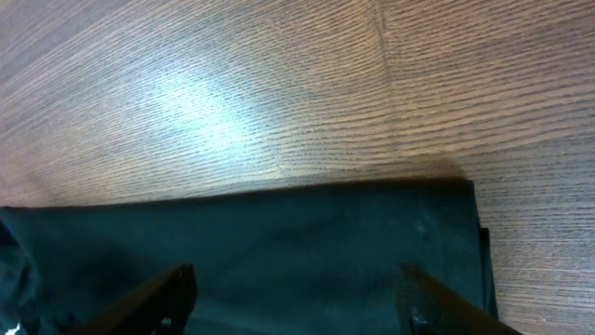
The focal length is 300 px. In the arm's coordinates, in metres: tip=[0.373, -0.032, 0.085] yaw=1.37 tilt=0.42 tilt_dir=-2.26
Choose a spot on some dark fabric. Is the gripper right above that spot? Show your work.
Dark fabric: pixel (296, 251)
Where the gripper would land: (351, 193)
Error right in the picture ≈ -0.035 m
Error up in the picture ≈ -0.046 m
Picture right, in the arm's axes = (cos(yaw), sin(yaw)) = (cos(1.37), sin(1.37)) = (0.199, 0.980)
Picture up, in the arm's axes = (-sin(yaw), cos(yaw)) = (-0.980, 0.199)
Move = error right × picture right + error up × picture up = -0.035 × (0.199, 0.980) + (-0.046) × (-0.980, 0.199) = (0.038, -0.043) m
Target = tip + move = (0.373, -0.032) + (0.038, -0.043) = (0.411, -0.075) m
Distance to move = √(0.038² + (-0.043)²) = 0.057 m
Lined up (within 0.02 m)? 0.057 ≥ 0.02, so no
